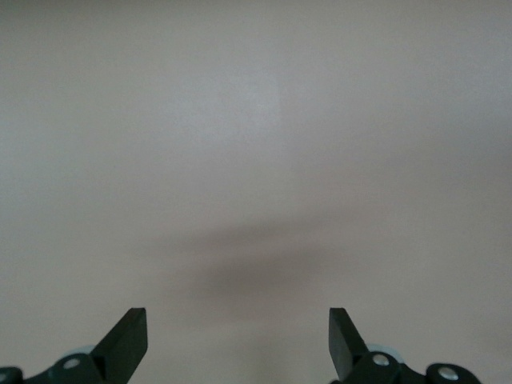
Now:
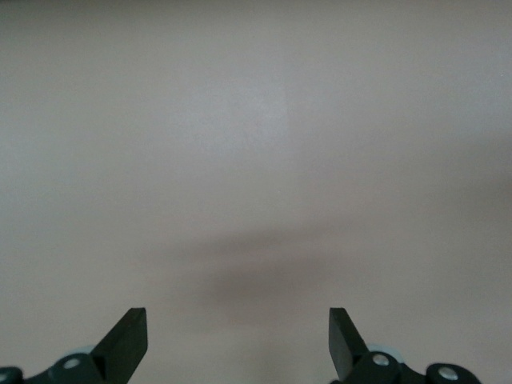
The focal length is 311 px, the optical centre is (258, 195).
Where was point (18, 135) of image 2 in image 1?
out of view
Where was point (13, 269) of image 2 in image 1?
[3, 269]
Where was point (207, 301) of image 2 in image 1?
[203, 297]
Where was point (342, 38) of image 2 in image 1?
[336, 21]
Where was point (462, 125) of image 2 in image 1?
[461, 110]
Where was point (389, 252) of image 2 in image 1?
[387, 243]
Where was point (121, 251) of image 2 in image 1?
[113, 249]
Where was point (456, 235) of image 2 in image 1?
[456, 224]
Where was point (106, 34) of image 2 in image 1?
[89, 24]
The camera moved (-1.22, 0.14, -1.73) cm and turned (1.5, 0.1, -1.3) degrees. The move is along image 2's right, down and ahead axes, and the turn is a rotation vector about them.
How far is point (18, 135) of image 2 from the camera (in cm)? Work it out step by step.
Match in image 1: out of view, so can't triangulate
Estimated depth ≈ 58.0 cm
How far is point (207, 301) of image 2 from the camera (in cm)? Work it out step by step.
Match in image 1: (203, 297)
Lens distortion: small
With the camera's turn undone = (203, 297) rotated by (-1.5, -0.1, 1.3) degrees = (200, 305)
Shift in x = 200 - 207 = -7 px, too small to triangulate
Estimated depth ≈ 62.1 cm
